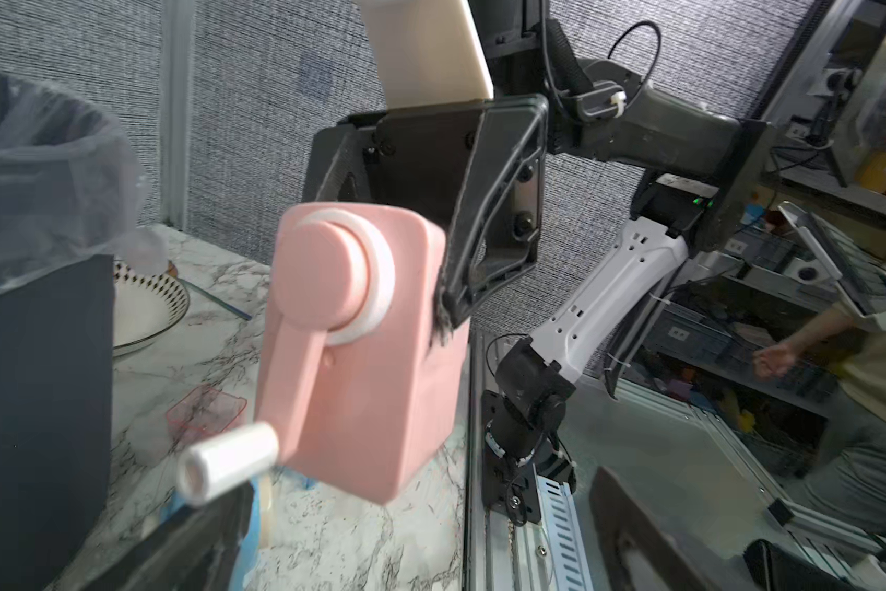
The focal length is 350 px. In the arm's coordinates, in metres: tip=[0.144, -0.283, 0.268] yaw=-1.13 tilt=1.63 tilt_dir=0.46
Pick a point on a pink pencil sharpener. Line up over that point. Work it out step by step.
Pink pencil sharpener: pixel (362, 354)
Going straight down, the gripper lands at: (414, 482)
Offset right in the image ≈ -0.023 m
Offset up in the image ≈ 0.011 m
Image right, in the arm's axes = (cos(yaw), sin(yaw)) = (cos(-1.13), sin(-1.13)) = (0.427, -0.904)
Image up, in the arm's axes = (-sin(yaw), cos(yaw)) = (0.904, 0.427)
Move = offset right × image right + offset up × image up = -0.023 × (0.427, -0.904) + 0.011 × (0.904, 0.427) = (0.000, 0.025) m
Target = tip + move = (0.144, -0.283) + (0.000, 0.025) = (0.144, -0.258) m
Length of the move = √(0.000² + 0.025²) = 0.025 m
Lined up to begin with (within 0.02 m)? 0.025 ≥ 0.02, so no
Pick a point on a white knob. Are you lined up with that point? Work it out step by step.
White knob: pixel (226, 464)
Going straight down, the gripper lands at: (414, 482)
Offset right in the image ≈ -0.044 m
Offset up in the image ≈ -0.014 m (measured in the arm's xy plane; from this camera angle, the point appears above the landing spot)
Image right, in the arm's axes = (cos(yaw), sin(yaw)) = (cos(-1.13), sin(-1.13)) = (0.427, -0.904)
Image up, in the arm's axes = (-sin(yaw), cos(yaw)) = (0.904, 0.427)
Move = offset right × image right + offset up × image up = -0.044 × (0.427, -0.904) + (-0.014) × (0.904, 0.427) = (-0.031, 0.034) m
Target = tip + move = (0.144, -0.283) + (-0.031, 0.034) = (0.113, -0.249) m
Length of the move = √((-0.031)² + 0.034²) = 0.046 m
Lined up (within 0.02 m)? 0.046 ≥ 0.02, so no
